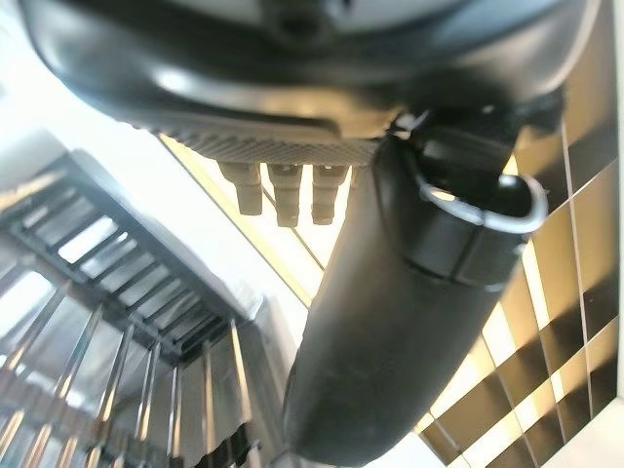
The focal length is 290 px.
Give the 3D distance separating point 248,156 and point 573,31.
=> Approx. 6.6 centimeters.
How distant is point 414,122 from point 528,36?
=> Approx. 2.0 centimeters.
How far off is point 428,343 from whoever took this picture?
=> Approx. 6.5 centimeters.
Tell me by how much point 248,156 is farther from the camera than point 528,36.
=> Approx. 3.1 centimeters.
Give me the direct distance from point 526,86 to point 428,343.
=> Approx. 5.1 centimeters.
How much distance separates the camera from point 414,122?
=> Approx. 5.7 centimeters.
Figure out whether point 397,422 or point 573,31 is nearer the camera.
=> Point 573,31.
